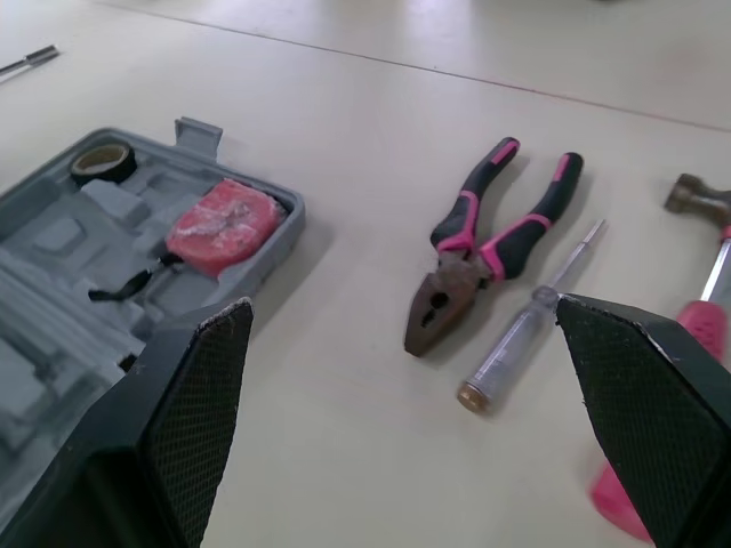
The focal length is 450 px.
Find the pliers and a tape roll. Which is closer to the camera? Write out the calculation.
Pliers: pixel (465, 271), depth ≈ 21.3 cm
Tape roll: pixel (107, 162), depth ≈ 31.9 cm
Compare the depths: 21.3 < 31.9
Closer to the camera: pliers
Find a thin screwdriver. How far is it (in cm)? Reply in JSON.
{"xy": [483, 391], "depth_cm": 18.2}
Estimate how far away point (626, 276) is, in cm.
20.9
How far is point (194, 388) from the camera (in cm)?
6.9
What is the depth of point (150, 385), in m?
0.06
